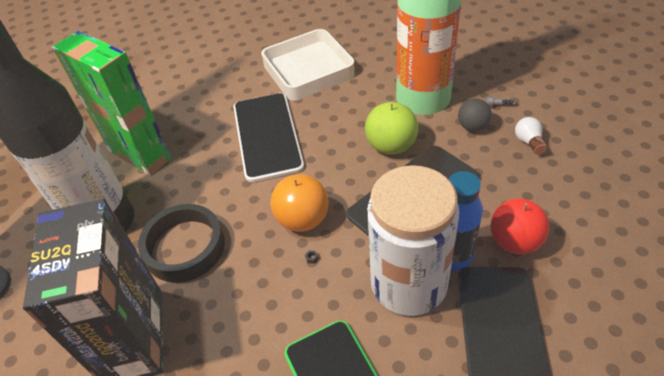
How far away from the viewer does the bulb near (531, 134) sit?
about 67.9 cm
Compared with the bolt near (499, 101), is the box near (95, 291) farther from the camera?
no
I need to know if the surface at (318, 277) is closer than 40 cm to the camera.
no
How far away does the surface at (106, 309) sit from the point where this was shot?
about 44.0 cm
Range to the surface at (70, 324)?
about 44.5 cm
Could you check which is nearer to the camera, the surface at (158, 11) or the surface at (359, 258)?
the surface at (359, 258)
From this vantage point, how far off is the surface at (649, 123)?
about 71.0 cm
